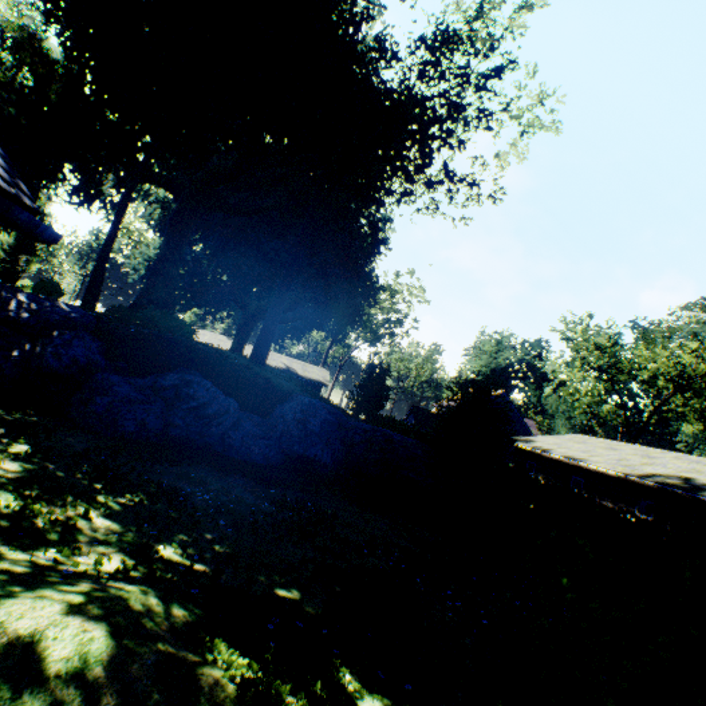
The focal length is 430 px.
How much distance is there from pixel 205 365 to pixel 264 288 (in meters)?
27.2

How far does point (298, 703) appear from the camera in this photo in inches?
155

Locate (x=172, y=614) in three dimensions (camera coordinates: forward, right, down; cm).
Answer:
(446, -186, 264)

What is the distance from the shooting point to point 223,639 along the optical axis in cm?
439

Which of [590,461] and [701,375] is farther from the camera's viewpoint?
[701,375]

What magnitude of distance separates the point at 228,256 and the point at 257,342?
960 inches

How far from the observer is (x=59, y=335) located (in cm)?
1331

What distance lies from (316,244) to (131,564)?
31374mm

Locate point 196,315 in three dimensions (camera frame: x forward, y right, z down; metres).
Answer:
(74.71, -28.18, -6.79)

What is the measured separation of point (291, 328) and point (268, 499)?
40982mm

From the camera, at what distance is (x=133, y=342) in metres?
14.6

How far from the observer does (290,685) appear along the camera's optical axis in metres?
4.05

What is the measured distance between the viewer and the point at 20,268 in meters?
65.5

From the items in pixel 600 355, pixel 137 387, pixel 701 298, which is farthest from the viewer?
pixel 701 298

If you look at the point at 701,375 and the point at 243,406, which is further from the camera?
the point at 701,375

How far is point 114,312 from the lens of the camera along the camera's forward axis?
84.5 ft

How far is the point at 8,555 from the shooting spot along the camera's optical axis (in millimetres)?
4734

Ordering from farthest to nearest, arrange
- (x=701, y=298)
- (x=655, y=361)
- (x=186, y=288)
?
(x=701, y=298) → (x=655, y=361) → (x=186, y=288)

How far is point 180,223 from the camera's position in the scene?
96.8 ft

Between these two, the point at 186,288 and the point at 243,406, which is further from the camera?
the point at 186,288

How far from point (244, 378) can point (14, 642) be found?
1326 cm

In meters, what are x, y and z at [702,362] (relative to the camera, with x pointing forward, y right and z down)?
(42.96, 33.23, 0.74)

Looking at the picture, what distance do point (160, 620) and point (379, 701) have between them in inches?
92.5
